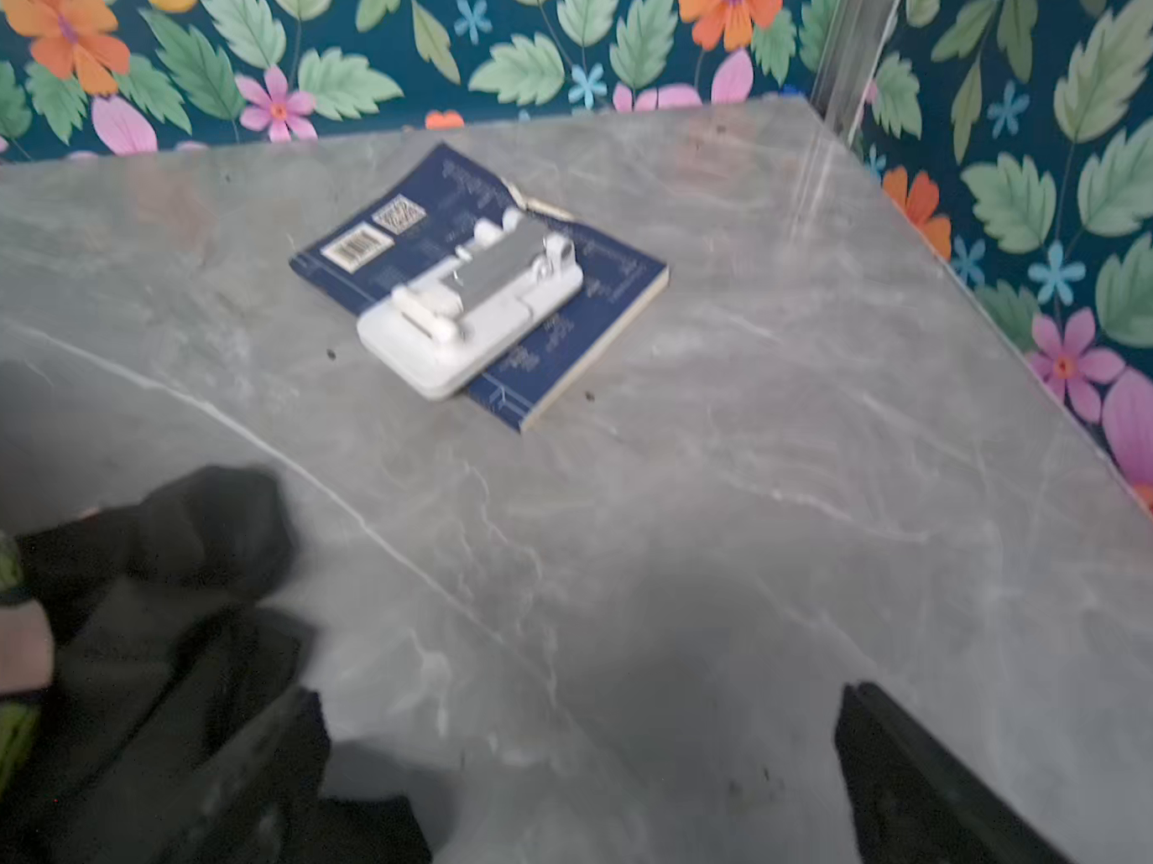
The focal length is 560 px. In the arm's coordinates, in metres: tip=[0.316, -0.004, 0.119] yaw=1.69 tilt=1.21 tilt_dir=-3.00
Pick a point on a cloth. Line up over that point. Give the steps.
Cloth: pixel (164, 806)
Spot straight below the gripper: (588, 816)
Offset right in the picture ≈ -0.046 m
Offset up in the picture ≈ -0.016 m
Picture right, in the arm's axes = (cos(yaw), sin(yaw)) = (cos(1.69), sin(1.69)) = (-0.119, 0.993)
Picture up, in the arm's axes = (-sin(yaw), cos(yaw)) = (-0.993, -0.119)
Move = offset right × picture right + offset up × picture up = -0.046 × (-0.119, 0.993) + (-0.016) × (-0.993, -0.119) = (0.021, -0.044) m
New position = tip + move = (0.316, -0.004) + (0.021, -0.044) = (0.337, -0.048) m
Distance to move = √(0.021² + (-0.044)²) = 0.049 m
Already lined up (within 0.02 m)? 0.049 ≥ 0.02, so no
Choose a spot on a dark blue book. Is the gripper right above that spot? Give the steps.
Dark blue book: pixel (409, 229)
Spot straight below the gripper: (588, 816)
Offset right in the picture ≈ -0.104 m
Offset up in the picture ≈ 0.276 m
Picture right, in the arm's axes = (cos(yaw), sin(yaw)) = (cos(1.69), sin(1.69)) = (-0.119, 0.993)
Picture up, in the arm's axes = (-sin(yaw), cos(yaw)) = (-0.993, -0.119)
Move = offset right × picture right + offset up × picture up = -0.104 × (-0.119, 0.993) + 0.276 × (-0.993, -0.119) = (-0.262, -0.136) m
New position = tip + move = (0.316, -0.004) + (-0.262, -0.136) = (0.054, -0.140) m
Distance to move = √((-0.262)² + (-0.136)²) = 0.295 m
Lined up (within 0.02 m)? 0.295 ≥ 0.02, so no
